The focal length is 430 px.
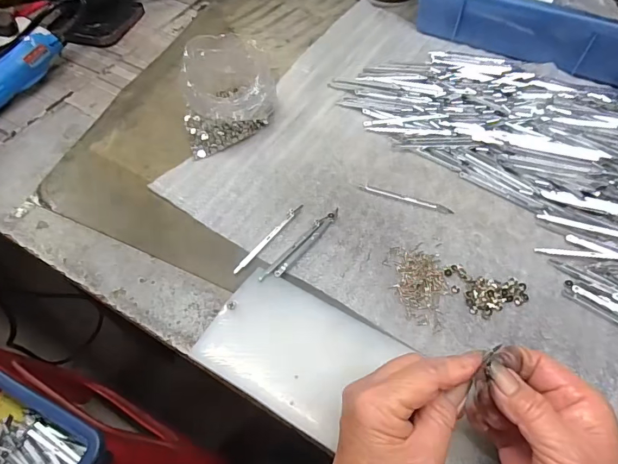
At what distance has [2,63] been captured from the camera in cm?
45.5

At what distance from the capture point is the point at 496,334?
34.2cm

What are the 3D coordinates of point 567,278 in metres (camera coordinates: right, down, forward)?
(0.224, 0.040, 0.369)

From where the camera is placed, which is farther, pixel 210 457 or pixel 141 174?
pixel 210 457

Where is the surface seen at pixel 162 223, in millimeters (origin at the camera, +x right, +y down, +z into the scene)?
(-140, -9, 406)

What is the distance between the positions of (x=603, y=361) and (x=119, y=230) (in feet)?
1.389

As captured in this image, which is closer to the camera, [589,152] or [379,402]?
[379,402]

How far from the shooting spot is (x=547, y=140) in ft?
1.376

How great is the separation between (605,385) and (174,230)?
1.235ft

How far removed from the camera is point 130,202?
16.45 inches

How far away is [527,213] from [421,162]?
0.372 ft

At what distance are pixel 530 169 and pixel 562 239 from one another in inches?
2.98

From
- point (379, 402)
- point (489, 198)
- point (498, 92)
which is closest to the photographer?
point (379, 402)

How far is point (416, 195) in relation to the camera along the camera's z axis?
423 mm

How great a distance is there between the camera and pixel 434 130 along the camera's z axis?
456mm

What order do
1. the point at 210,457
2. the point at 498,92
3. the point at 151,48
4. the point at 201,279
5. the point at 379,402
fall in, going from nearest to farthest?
the point at 379,402 < the point at 201,279 < the point at 498,92 < the point at 151,48 < the point at 210,457

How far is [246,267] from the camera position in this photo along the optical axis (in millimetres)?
377

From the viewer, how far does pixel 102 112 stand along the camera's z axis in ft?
1.596

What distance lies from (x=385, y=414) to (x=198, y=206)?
0.881 feet

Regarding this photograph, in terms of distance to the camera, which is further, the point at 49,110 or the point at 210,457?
the point at 210,457

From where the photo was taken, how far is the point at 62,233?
0.401m

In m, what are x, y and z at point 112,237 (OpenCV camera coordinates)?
(-0.183, 0.005, 0.397)

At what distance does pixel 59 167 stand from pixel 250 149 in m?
0.197
